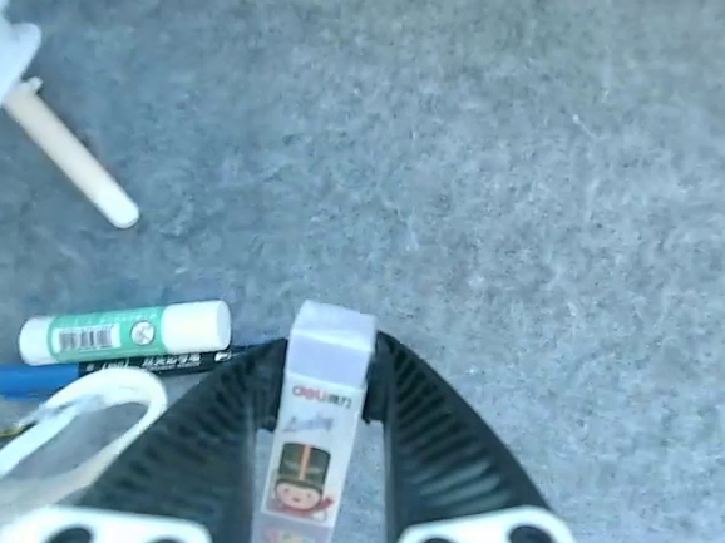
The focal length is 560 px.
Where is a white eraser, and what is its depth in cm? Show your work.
Pixel: (316, 413)
Endpoints: (276, 421), (355, 436)
Size in pixels = √((355 − 276)² + (436 − 421)²) = 80 px
Real size ≈ 1.7 cm
Distance from the camera = focal length × real size ÷ size in pixels = 560 × 1.7 ÷ 80 = 11.9 cm
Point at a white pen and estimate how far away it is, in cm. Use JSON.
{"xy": [70, 153], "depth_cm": 21.7}
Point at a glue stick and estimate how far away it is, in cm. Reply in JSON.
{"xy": [124, 332], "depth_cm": 22.2}
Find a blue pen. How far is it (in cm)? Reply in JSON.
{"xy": [37, 380], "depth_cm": 23.4}
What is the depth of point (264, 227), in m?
0.23
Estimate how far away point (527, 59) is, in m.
0.21
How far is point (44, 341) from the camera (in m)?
0.23
